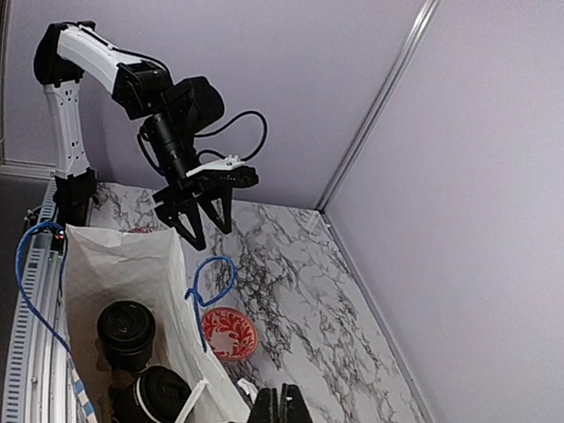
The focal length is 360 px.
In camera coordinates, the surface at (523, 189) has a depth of 62.6 centimetres.
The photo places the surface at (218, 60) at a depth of 85.7 centimetres.
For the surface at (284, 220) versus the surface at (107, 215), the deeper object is the surface at (284, 220).
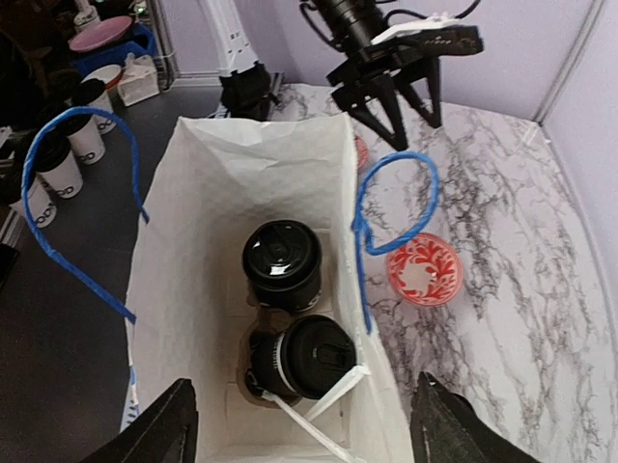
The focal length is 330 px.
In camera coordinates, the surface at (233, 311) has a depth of 45.1 centimetres.
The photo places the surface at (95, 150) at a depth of 61.1 centimetres.
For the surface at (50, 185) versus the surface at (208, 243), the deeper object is the surface at (50, 185).
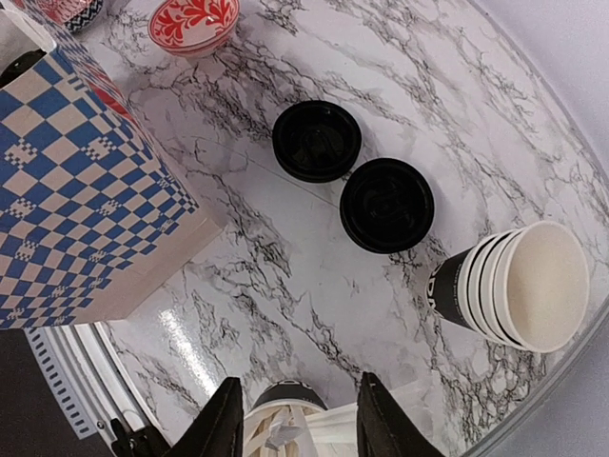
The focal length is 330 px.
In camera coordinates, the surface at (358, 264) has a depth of 33.1 centimetres.
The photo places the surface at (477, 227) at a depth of 34.1 centimetres.
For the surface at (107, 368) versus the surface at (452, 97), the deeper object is the surface at (452, 97).
